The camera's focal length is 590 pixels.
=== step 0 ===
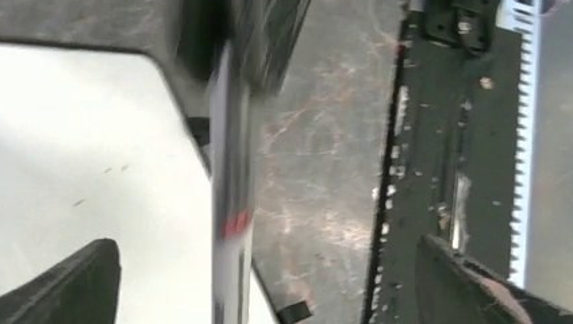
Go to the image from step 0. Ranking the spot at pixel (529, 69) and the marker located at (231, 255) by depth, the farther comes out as the spot at pixel (529, 69).
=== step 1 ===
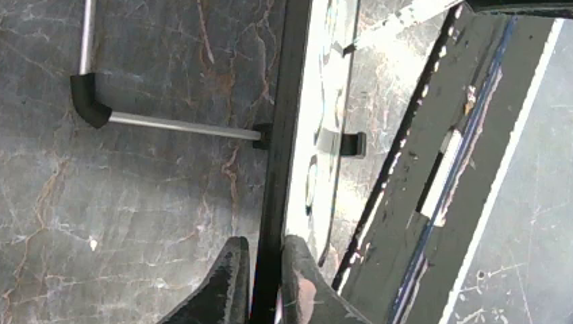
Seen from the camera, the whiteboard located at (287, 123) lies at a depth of 5 inches.
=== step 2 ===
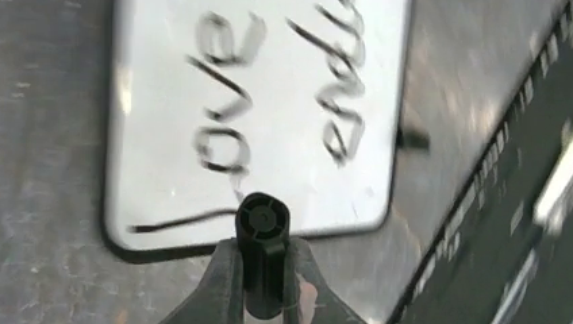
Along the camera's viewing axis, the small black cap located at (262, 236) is 5 inches out.
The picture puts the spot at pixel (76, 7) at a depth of 15 inches.
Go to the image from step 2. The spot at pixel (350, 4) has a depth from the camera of 13 inches.
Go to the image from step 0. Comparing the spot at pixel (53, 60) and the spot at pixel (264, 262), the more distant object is the spot at pixel (264, 262).
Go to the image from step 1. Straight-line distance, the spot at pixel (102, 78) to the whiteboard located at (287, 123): 6 inches.
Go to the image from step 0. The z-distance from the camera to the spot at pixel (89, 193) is 13 inches.
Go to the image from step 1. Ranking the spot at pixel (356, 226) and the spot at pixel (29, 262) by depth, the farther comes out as the spot at pixel (356, 226).
